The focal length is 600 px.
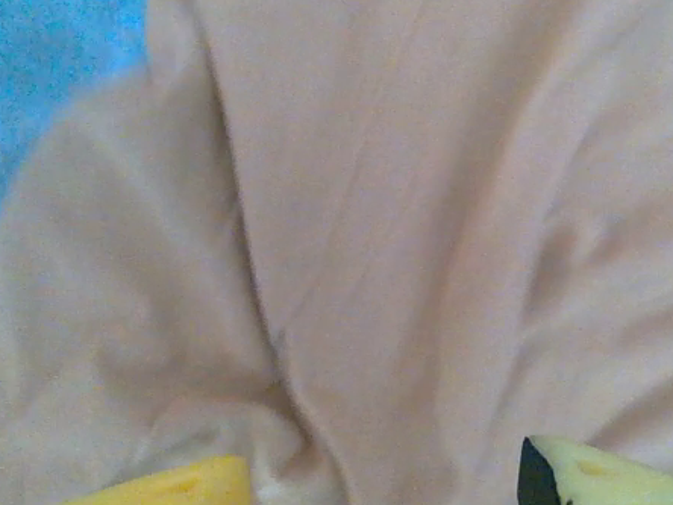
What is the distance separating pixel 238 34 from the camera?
0.150 m

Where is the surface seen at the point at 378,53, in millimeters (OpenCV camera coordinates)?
(11, -51, 152)

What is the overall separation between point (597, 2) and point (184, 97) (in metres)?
0.111

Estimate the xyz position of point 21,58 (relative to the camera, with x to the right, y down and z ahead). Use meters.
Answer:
(-0.076, -0.047, 0.148)

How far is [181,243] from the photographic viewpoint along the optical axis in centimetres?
15.3

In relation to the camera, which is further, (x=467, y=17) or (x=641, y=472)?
(x=467, y=17)

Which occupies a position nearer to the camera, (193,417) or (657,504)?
(657,504)

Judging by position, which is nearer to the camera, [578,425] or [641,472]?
[641,472]

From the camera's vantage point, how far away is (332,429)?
0.519ft

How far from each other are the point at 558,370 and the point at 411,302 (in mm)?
45

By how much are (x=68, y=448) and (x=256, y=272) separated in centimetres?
6.5

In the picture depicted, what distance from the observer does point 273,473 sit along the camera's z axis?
158mm

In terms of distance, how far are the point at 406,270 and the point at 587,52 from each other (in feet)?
0.248

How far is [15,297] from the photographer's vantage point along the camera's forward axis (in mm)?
152

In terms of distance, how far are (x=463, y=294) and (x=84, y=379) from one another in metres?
0.100

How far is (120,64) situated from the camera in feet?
0.489

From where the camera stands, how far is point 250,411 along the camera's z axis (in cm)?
15.7

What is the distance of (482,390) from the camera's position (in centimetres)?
15.9

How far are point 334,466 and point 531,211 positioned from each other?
8.6 centimetres

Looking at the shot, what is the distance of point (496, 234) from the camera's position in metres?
0.156

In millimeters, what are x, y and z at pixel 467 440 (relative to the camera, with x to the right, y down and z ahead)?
(36, 51, 160)
